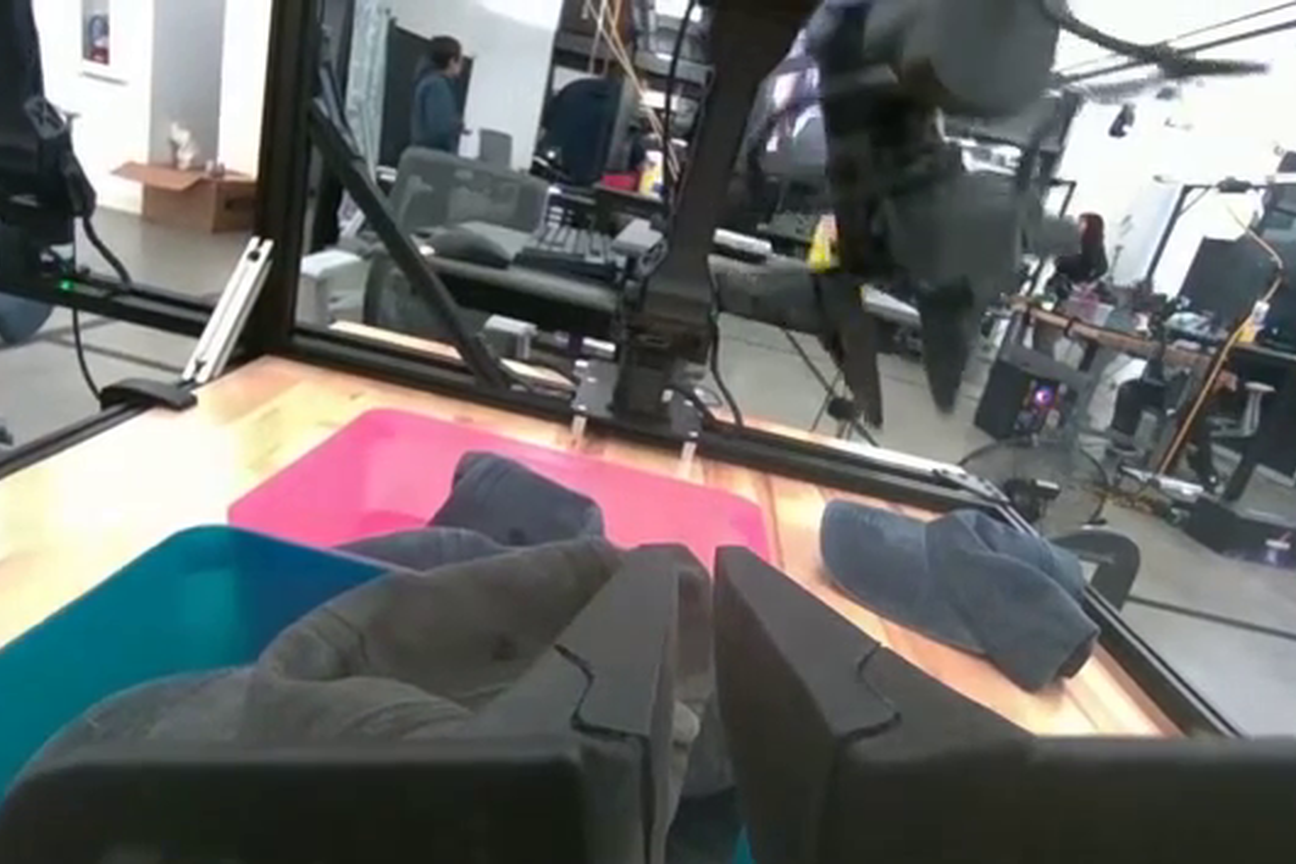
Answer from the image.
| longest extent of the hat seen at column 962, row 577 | 18.9 cm |
